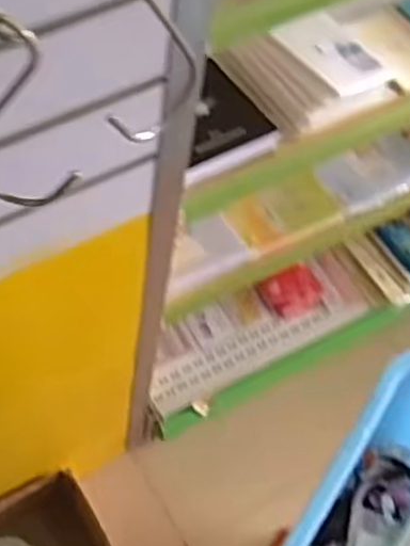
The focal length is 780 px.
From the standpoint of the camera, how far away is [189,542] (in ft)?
4.714

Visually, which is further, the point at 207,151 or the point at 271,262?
the point at 271,262

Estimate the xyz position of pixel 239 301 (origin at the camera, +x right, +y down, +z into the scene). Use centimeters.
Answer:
(6.4, 5.4, 155.4)

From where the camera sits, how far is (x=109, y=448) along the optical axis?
1.414 metres

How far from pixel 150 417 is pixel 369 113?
721mm

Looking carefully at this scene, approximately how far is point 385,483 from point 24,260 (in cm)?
55.0

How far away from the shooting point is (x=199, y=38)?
64.6cm

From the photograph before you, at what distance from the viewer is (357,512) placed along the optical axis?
3.249 feet

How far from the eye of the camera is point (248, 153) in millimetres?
956

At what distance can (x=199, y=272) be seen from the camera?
47.25 inches

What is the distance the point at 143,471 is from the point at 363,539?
0.604 metres

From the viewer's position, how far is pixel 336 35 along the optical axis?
102.4 centimetres

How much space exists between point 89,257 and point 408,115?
19.20 inches

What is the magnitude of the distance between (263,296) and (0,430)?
562mm

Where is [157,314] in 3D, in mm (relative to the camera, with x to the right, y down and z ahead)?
(-66, 55, 1065)

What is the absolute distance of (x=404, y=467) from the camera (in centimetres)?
106.6

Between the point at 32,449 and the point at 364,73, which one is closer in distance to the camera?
the point at 364,73

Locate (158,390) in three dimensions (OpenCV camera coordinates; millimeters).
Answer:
(-87, 214, 1435)

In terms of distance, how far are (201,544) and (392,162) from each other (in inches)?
29.10

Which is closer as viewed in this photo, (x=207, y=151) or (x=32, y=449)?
(x=207, y=151)

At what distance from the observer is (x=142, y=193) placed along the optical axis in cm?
81.1
